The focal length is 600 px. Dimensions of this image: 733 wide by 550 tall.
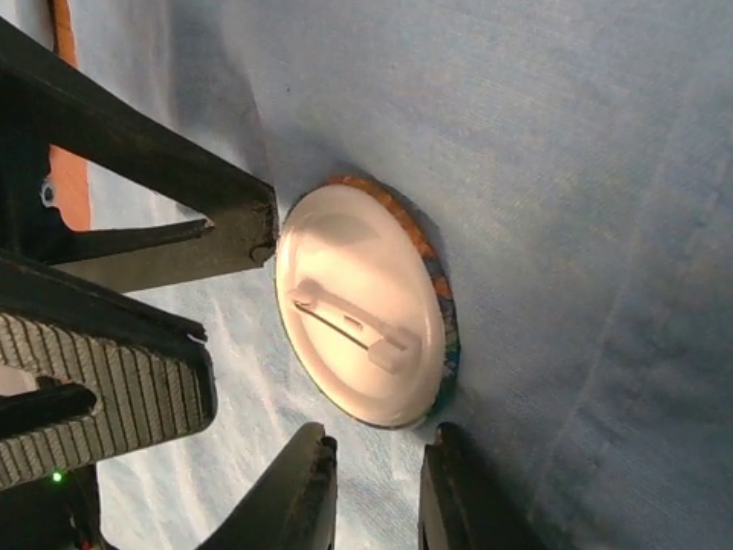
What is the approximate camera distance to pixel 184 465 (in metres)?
0.217

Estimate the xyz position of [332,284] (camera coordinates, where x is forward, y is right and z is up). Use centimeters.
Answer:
(10.5, -0.6, -0.2)

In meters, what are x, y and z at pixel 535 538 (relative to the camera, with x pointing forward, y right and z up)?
(0.062, 0.017, -0.027)

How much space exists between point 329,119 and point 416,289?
31 mm

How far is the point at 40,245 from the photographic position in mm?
135

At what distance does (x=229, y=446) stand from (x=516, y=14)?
0.481ft

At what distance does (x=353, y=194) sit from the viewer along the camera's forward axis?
0.305 ft

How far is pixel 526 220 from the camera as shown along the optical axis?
7.0 cm

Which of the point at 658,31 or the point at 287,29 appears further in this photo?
the point at 287,29

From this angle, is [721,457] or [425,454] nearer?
[721,457]

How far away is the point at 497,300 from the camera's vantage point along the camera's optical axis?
0.251 ft

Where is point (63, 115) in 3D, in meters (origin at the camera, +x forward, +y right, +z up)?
(0.112, -0.058, 0.030)

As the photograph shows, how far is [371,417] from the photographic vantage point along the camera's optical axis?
10.4cm

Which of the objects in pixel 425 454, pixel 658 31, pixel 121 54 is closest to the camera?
pixel 658 31

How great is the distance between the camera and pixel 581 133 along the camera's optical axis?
2.41 inches

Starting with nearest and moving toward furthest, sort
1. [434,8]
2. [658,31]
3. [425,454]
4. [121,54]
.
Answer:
[658,31], [434,8], [425,454], [121,54]

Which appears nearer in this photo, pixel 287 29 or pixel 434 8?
pixel 434 8

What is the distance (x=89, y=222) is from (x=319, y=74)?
0.186 meters

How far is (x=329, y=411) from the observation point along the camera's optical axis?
4.82 inches

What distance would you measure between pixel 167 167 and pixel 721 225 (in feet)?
0.313

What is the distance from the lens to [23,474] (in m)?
0.090

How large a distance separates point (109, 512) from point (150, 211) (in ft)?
0.754

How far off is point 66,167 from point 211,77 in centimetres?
16.1
